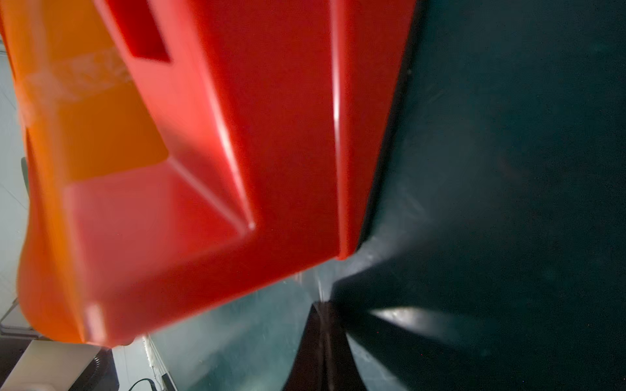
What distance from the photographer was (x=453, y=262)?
6.1 cm

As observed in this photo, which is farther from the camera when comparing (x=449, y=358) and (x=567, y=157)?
(x=449, y=358)

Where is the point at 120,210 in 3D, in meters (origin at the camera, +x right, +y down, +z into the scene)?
(-0.046, 0.004, 0.052)

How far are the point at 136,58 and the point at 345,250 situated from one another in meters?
0.072

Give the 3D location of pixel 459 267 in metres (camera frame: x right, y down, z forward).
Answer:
(0.039, 0.020, 0.060)

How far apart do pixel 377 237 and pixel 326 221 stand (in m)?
0.025

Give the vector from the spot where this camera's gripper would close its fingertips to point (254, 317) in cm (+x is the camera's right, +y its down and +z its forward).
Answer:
(-4.3, 3.0, 5.6)

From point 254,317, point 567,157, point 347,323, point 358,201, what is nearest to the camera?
point 567,157

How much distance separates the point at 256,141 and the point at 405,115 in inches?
1.68

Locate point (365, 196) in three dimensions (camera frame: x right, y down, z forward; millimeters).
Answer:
(15, 1, 66)

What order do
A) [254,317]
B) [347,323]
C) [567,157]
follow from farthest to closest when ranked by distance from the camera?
[254,317] > [347,323] > [567,157]

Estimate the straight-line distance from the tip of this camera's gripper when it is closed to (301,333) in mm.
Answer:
31

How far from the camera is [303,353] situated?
70 millimetres

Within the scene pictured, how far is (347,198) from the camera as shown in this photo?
60 mm

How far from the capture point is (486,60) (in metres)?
0.048

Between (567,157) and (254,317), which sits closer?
(567,157)

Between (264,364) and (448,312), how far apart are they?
13.8cm

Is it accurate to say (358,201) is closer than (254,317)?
Yes

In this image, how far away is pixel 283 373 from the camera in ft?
0.439

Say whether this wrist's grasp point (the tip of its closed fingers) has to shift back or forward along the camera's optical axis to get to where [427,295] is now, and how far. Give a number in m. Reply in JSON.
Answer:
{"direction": "back", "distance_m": 0.028}

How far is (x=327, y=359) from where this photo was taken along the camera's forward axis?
68 millimetres

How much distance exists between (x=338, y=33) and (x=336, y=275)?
80mm

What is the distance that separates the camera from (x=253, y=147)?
0.043m

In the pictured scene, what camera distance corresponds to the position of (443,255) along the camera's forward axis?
63 mm

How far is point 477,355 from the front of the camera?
2.39 inches

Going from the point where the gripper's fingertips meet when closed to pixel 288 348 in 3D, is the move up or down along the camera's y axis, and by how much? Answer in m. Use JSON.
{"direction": "down", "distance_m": 0.035}
